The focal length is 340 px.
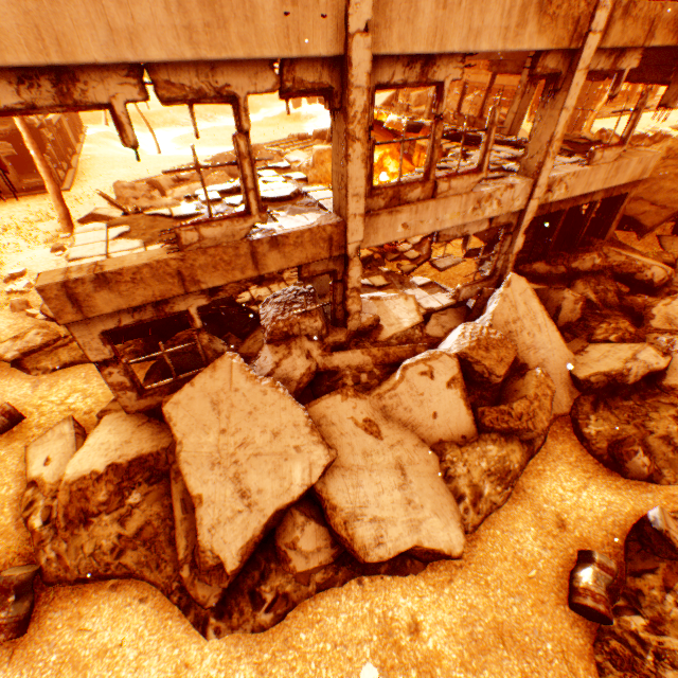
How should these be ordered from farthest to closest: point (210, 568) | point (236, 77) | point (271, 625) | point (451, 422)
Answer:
1. point (451, 422)
2. point (271, 625)
3. point (210, 568)
4. point (236, 77)

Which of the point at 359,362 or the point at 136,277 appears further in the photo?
the point at 359,362

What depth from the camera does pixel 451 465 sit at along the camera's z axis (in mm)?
6516

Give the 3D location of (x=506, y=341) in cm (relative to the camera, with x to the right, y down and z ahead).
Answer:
(374, 6, 754)

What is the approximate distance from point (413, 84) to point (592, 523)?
26.9 feet

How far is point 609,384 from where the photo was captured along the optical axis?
24.9ft

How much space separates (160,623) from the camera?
5359mm

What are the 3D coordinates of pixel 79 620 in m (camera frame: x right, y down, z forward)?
(-4.26, 4.62, 5.57)

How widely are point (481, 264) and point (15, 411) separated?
13125 millimetres

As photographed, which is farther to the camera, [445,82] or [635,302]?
[635,302]

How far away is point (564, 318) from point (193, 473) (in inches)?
367

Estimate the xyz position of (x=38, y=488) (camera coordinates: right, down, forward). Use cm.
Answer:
(-577, 288, 652)

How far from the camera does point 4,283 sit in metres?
12.1

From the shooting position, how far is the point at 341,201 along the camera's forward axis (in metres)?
6.15

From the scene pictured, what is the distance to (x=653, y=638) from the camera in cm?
470

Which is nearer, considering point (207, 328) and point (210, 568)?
point (210, 568)

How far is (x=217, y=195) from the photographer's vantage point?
7.41 m

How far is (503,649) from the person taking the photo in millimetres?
4832

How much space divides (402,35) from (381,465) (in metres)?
6.80

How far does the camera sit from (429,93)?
647 inches

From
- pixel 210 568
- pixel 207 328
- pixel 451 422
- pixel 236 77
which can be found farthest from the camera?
pixel 207 328

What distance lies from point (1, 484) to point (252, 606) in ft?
18.6

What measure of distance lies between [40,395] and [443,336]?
10159mm
